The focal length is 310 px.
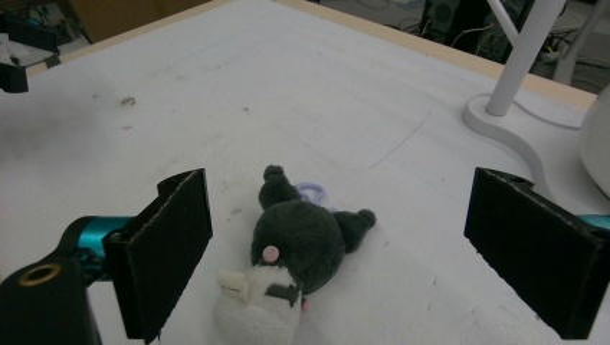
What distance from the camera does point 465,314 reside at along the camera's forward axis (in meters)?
0.203

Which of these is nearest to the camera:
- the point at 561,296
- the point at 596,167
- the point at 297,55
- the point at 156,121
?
the point at 561,296

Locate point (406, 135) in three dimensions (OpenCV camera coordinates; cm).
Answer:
(10.5, -3.7, 32.3)

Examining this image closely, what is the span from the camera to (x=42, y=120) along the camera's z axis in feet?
1.221

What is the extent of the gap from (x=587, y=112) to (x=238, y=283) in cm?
29.0

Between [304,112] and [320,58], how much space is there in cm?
12.5

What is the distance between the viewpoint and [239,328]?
16.0 centimetres

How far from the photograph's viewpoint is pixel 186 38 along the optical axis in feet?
1.665

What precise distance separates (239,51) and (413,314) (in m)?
0.413

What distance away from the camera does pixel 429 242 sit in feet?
0.788

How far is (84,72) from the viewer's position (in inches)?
17.57

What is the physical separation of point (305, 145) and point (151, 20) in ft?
5.838

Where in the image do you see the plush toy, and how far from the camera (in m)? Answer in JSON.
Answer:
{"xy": [298, 249], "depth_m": 0.187}

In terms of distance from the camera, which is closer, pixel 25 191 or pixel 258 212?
pixel 258 212

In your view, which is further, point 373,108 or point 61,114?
point 61,114

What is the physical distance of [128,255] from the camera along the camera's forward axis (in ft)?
0.201

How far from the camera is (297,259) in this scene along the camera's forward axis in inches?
7.31

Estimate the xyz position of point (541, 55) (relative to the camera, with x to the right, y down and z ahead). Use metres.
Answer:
(1.218, -0.601, 1.594)
